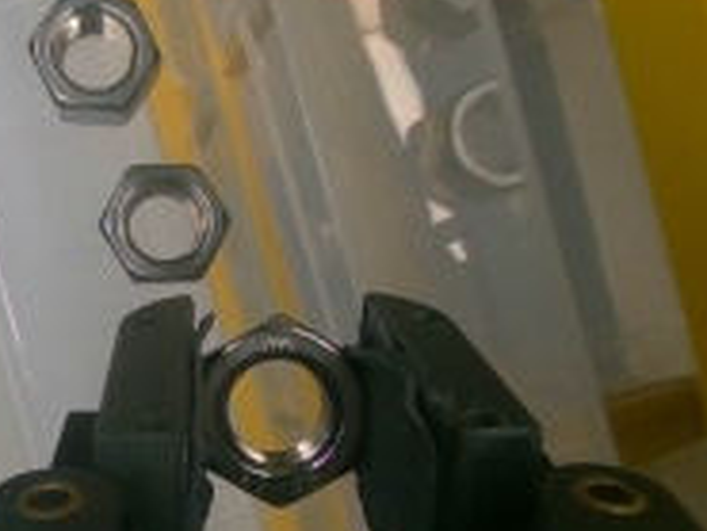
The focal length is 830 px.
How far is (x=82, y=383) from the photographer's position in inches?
13.77

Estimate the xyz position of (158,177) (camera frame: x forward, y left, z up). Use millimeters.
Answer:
(141, 34, 15)

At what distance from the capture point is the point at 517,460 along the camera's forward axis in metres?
0.078

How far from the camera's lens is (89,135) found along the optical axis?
0.359m

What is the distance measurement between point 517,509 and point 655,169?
0.034 meters

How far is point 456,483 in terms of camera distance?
7.7 centimetres

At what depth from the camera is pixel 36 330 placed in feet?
1.136

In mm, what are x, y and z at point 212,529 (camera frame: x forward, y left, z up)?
(362, 63, -118)

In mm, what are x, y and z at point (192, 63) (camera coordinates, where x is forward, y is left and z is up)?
(341, 67, 83)

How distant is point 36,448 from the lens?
1.122 ft

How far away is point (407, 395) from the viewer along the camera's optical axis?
0.288 feet

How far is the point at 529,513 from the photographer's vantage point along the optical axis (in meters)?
0.079

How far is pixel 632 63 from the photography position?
0.275 feet
